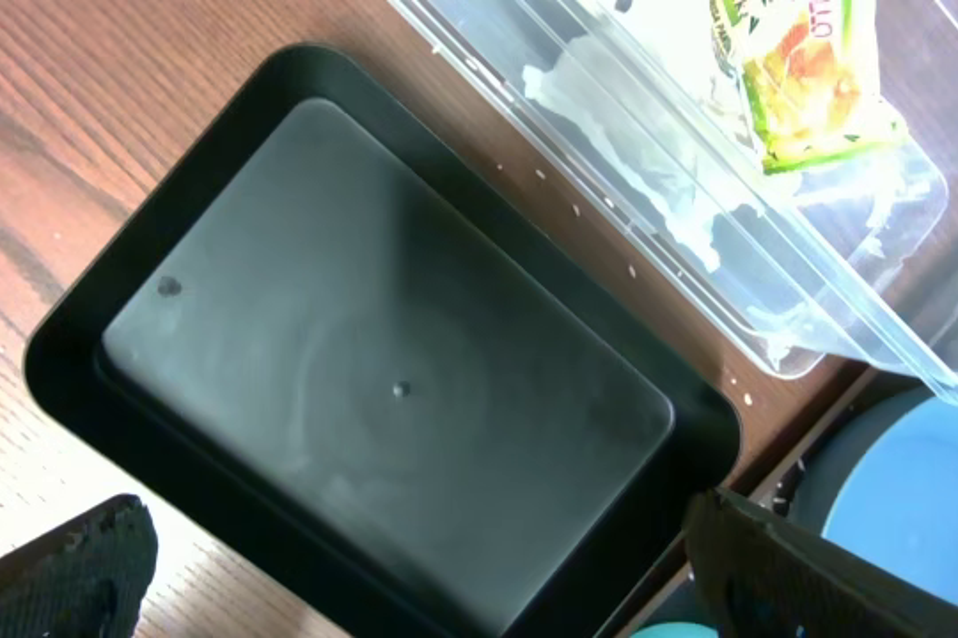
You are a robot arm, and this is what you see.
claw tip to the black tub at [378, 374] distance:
183 millimeters.
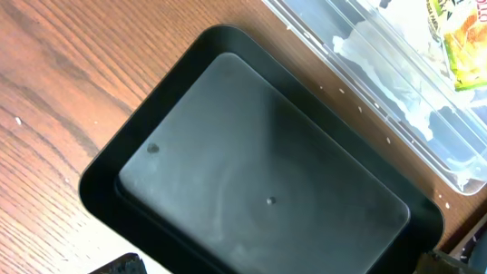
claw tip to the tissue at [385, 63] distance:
187 millimeters.
